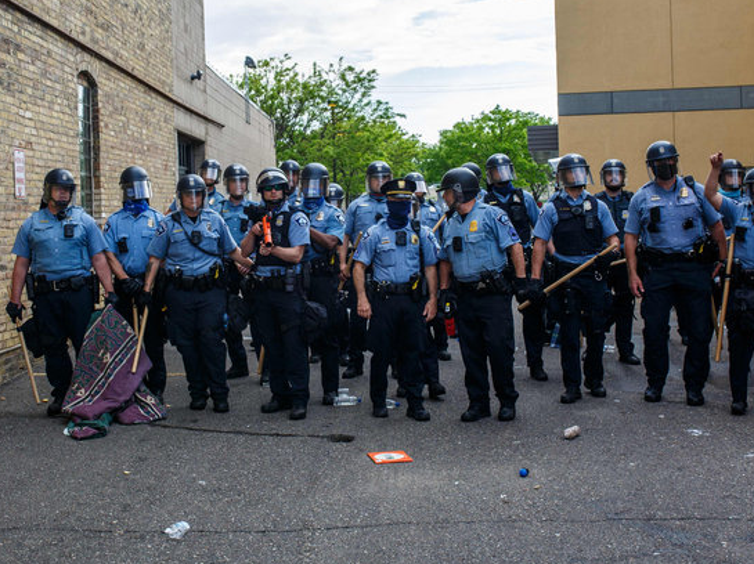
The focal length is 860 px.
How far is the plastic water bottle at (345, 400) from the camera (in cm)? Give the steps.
Edge pixels: (334, 400), (360, 400)
Physical span ≈ 23.9 cm
Span in the image = 360 − 334 = 26 px
Depth = focal length × physical span / span in the image = 860 × 23.9 / 26 = 790.5 cm
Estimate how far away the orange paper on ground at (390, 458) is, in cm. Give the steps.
Edge pixels: (369, 458), (410, 456)
Physical span ≈ 28.5 cm
Span in the image = √((410 − 369)² + (458 − 456)²) = 41 px
Depth = focal length × physical span / span in the image = 860 × 28.5 / 41 = 597.8 cm
